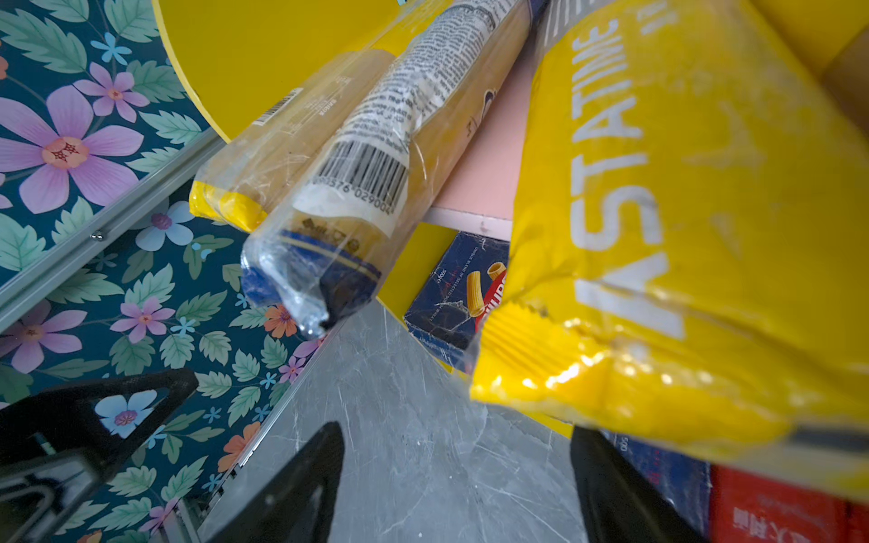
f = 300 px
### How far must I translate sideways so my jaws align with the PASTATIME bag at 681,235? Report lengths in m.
0.039 m to the right

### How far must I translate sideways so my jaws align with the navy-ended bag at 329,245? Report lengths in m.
0.039 m to the left

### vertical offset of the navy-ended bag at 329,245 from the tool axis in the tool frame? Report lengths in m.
0.048 m up

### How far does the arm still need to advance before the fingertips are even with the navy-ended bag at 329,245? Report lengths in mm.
28 mm

